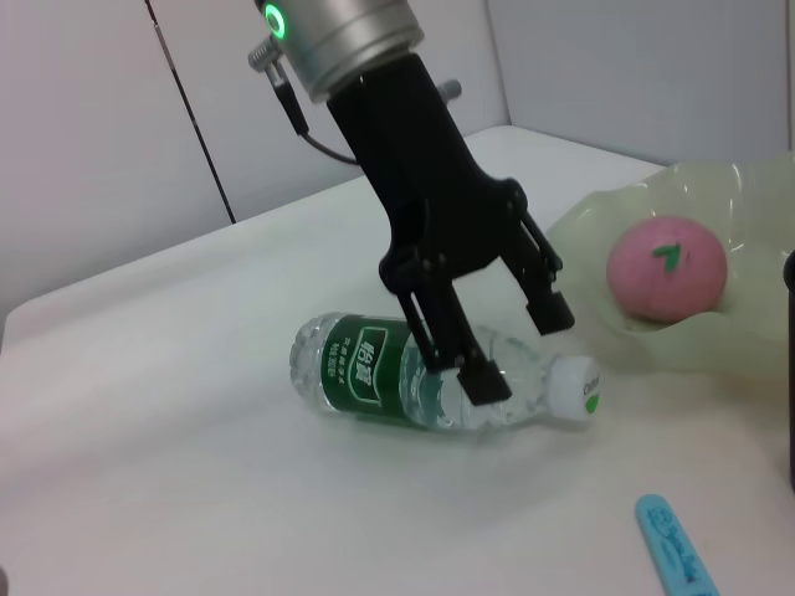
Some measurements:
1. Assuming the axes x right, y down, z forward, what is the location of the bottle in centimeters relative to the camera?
(-2.8, 3.7, 41.4)
